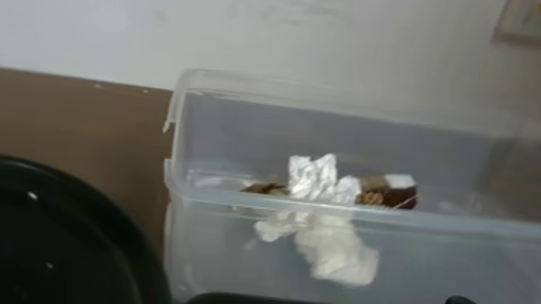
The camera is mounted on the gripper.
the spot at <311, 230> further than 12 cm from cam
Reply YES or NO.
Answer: YES
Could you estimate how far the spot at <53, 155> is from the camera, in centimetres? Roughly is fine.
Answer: 43 cm or so.
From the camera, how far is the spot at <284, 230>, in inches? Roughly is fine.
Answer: Estimated at 10 in.
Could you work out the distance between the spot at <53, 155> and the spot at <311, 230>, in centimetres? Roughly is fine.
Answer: 29 cm
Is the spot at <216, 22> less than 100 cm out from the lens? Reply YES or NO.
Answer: YES
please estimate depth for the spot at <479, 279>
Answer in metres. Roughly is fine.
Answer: Somewhere near 0.30 m.
